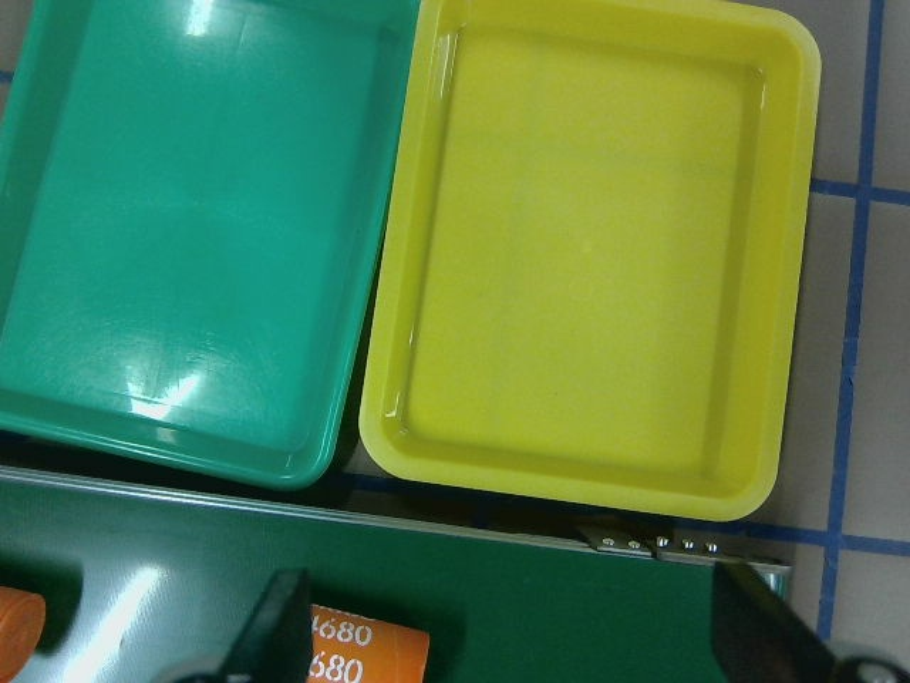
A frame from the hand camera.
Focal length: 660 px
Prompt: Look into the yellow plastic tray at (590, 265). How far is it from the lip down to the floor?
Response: approximately 1.1 in

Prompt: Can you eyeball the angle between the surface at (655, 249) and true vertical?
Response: approximately 90 degrees

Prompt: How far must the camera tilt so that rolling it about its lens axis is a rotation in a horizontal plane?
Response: approximately 4 degrees

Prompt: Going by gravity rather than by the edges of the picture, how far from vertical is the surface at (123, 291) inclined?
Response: approximately 90 degrees

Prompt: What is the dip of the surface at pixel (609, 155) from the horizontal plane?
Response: approximately 0 degrees

